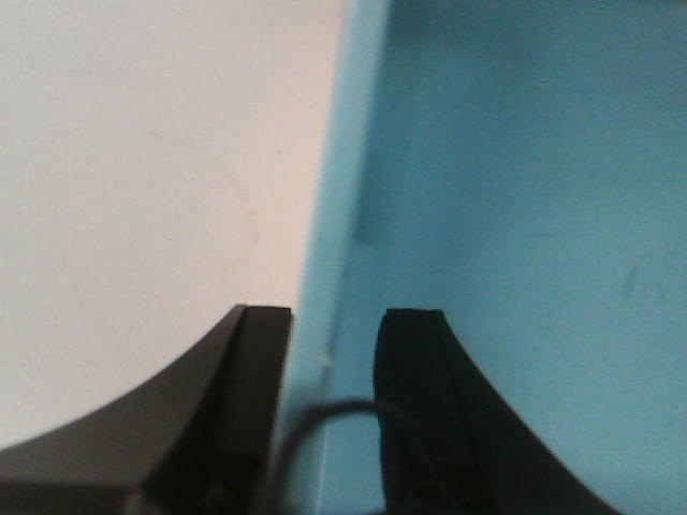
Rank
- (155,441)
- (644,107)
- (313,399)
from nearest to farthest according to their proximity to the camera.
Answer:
(155,441), (313,399), (644,107)

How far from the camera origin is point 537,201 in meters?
0.178

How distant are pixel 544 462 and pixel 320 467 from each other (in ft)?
0.468

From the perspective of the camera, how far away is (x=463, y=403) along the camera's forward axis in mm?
84

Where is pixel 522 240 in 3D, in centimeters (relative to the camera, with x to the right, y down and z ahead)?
(6.5, 0.3, 18.0)

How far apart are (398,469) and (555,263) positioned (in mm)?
122

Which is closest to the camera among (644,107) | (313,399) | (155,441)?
(155,441)

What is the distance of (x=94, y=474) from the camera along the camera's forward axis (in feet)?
0.181

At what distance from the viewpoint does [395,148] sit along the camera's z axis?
0.183m

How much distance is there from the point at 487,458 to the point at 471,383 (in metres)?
0.019

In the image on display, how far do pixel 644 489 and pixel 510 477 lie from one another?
175mm

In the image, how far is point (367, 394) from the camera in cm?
20.4

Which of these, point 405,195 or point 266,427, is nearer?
point 266,427

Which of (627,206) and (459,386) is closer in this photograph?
(459,386)

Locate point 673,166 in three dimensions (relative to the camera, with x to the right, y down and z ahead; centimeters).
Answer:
(11.6, -2.3, 18.0)

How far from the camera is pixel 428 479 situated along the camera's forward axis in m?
0.072

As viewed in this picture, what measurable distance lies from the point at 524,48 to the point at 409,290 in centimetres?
9.1

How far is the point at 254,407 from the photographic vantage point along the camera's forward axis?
8.3 cm

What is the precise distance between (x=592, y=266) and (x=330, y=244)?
0.093m

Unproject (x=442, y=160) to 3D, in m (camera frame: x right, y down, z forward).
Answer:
(0.037, -0.024, 0.177)

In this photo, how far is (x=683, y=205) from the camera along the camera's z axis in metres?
0.181

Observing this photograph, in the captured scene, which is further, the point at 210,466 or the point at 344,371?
the point at 344,371

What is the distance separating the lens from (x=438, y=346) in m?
0.099
